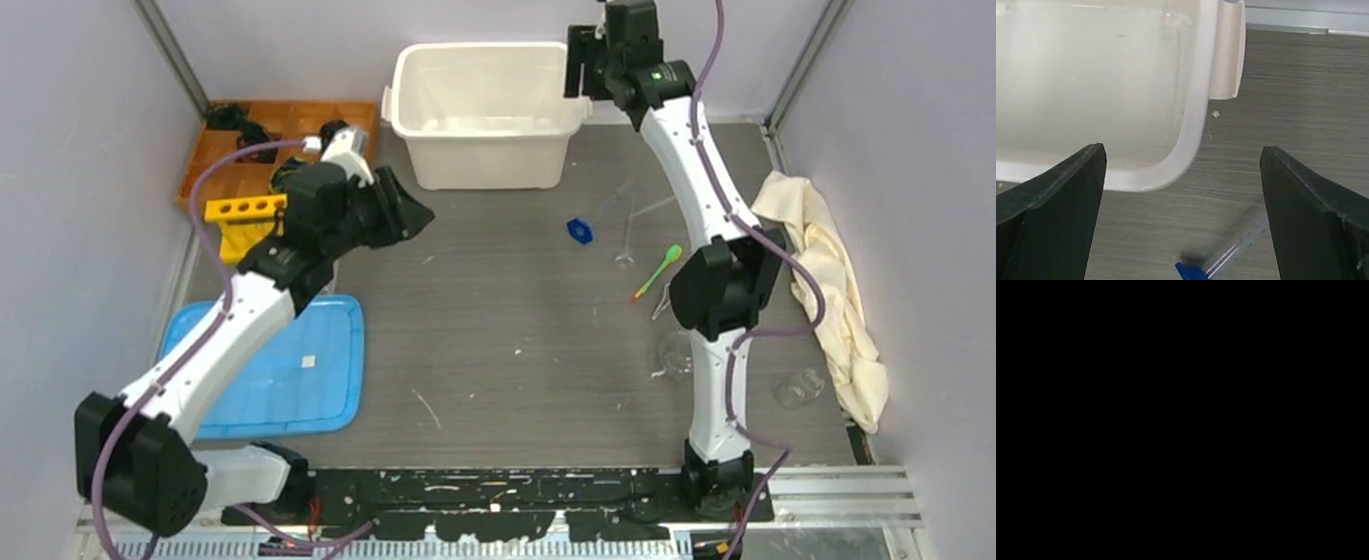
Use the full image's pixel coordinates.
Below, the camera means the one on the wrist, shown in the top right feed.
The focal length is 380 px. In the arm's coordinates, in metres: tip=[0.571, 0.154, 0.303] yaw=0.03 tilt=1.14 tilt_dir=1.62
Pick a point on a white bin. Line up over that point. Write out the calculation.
White bin: at (1207, 17)
Where the gripper would land: (1200, 190)
Gap right in the picture ≈ 0.011 m
Gap up in the picture ≈ 0.111 m
Picture right, in the arm's axes = (cos(yaw), sin(yaw)) = (cos(0.03), sin(0.03)) = (1.000, 0.030)
Picture up, in the arm's axes = (-sin(yaw), cos(yaw)) = (-0.030, 1.000)
Move = gap right · picture right + gap up · picture up = 0.011 · (1.000, 0.030) + 0.111 · (-0.030, 1.000) = (0.008, 0.111) m
New position = tip + move = (0.571, 0.154) + (0.008, 0.111) = (0.579, 0.265) m
Distance to move = √(0.008² + 0.111²) = 0.111 m
Lined up before moving (within 0.02 m)? 0.111 ≥ 0.02, so no
